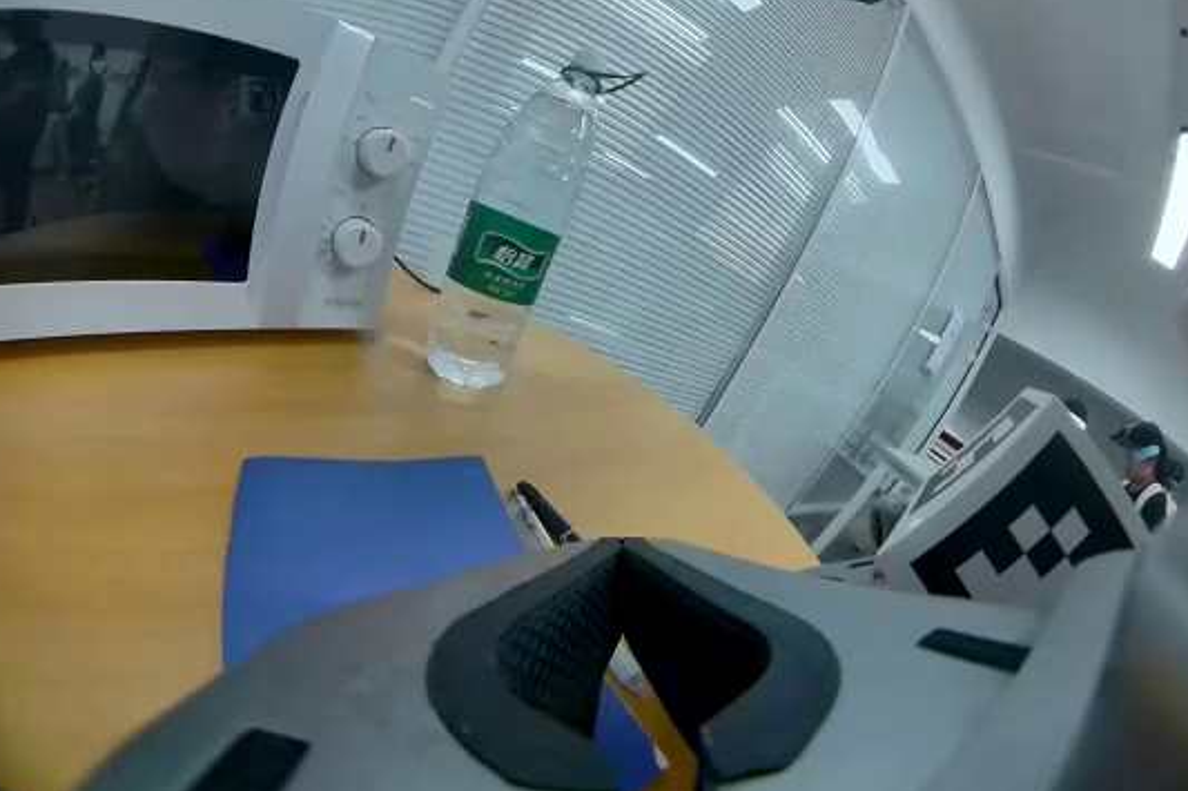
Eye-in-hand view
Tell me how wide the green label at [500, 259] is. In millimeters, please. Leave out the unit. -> 77
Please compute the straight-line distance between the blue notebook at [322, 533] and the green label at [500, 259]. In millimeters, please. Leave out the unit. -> 228
